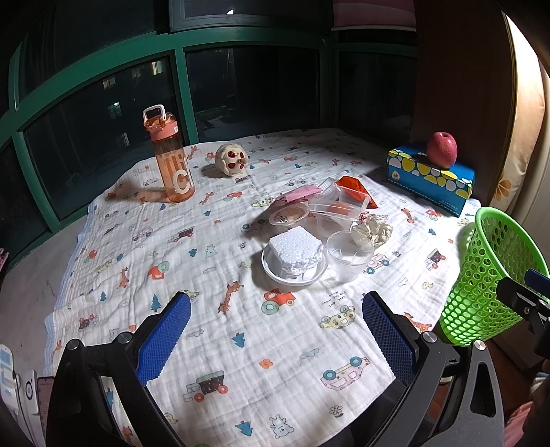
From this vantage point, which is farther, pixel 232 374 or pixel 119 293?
pixel 119 293

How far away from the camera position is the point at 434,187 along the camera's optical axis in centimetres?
37.1

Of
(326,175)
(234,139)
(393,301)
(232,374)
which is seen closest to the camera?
(232,374)

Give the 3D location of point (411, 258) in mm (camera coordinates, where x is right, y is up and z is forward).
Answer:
(219, -40, 287)

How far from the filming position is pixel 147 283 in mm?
292

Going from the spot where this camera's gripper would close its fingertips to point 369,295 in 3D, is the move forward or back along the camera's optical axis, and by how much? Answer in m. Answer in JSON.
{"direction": "back", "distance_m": 0.030}

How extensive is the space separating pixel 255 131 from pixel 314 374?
2.592 feet

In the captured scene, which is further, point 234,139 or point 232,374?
point 234,139

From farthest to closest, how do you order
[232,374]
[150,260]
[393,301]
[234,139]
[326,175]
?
[234,139], [326,175], [150,260], [393,301], [232,374]

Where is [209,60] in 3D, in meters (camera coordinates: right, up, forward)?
(-0.212, 0.568, 0.493)

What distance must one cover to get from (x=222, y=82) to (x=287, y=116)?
1.021 feet

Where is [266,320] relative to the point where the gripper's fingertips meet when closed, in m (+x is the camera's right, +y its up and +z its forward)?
(-0.010, -0.071, 0.113)

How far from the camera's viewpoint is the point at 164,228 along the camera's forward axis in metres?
0.391

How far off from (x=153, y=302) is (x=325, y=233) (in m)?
0.281

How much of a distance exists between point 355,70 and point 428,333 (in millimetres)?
972

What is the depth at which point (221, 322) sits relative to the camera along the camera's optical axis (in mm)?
243

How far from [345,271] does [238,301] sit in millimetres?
156

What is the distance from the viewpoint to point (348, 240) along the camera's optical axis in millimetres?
324

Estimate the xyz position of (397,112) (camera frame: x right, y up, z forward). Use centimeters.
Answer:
(45.7, 44.9, 59.4)

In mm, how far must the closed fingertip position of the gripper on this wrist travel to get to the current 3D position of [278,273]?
149

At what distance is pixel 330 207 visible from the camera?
1.195 feet

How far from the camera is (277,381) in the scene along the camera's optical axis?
0.600 ft

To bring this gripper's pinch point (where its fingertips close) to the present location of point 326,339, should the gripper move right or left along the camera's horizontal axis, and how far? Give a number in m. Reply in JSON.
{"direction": "right", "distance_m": 0.059}

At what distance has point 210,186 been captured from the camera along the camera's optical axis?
1.700ft

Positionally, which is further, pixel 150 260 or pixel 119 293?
pixel 150 260

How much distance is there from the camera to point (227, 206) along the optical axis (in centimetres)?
44.1

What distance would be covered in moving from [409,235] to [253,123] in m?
0.661
